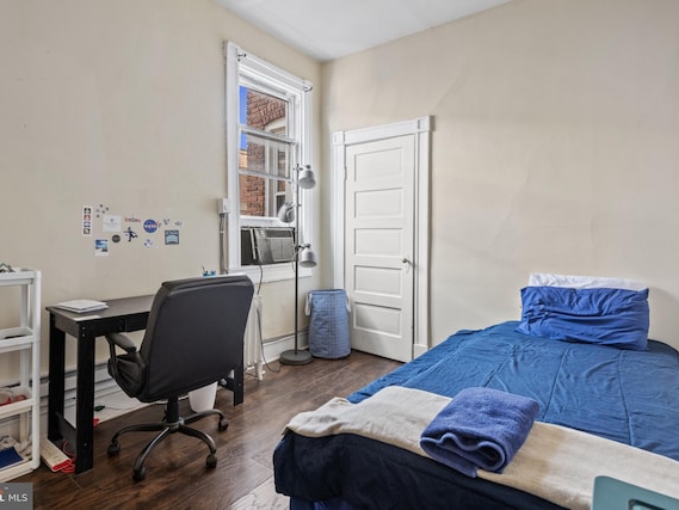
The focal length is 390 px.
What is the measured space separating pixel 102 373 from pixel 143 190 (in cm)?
122

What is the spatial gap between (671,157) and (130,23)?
11.8 feet

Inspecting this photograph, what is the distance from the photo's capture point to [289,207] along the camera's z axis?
12.1 feet

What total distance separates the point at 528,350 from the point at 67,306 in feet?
8.37

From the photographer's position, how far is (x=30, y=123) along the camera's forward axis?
215 cm

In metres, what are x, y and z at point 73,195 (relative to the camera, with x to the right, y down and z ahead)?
(-1.59, -0.36, 2.33)

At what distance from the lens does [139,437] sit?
2.27 meters

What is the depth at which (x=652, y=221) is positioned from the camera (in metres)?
2.59

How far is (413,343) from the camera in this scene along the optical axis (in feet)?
11.9

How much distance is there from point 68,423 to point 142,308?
2.21ft

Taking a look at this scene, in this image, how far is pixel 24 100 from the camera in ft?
6.96

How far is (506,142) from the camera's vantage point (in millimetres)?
3124

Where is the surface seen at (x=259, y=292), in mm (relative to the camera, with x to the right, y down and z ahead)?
(-713, 328, 3498)

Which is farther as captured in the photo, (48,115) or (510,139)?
(510,139)

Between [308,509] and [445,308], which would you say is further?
[445,308]

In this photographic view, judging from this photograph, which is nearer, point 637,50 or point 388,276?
point 637,50

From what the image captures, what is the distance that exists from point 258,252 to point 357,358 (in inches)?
54.6

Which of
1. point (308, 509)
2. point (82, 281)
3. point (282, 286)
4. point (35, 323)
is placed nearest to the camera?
point (308, 509)

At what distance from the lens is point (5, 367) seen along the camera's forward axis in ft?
6.87

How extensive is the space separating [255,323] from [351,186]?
5.46 ft

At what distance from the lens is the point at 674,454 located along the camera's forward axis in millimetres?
1202

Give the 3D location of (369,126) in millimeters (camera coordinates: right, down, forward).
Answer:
(287, -1249, 3829)

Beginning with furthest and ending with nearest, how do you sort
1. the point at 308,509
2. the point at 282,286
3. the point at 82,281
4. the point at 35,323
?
the point at 282,286, the point at 82,281, the point at 35,323, the point at 308,509
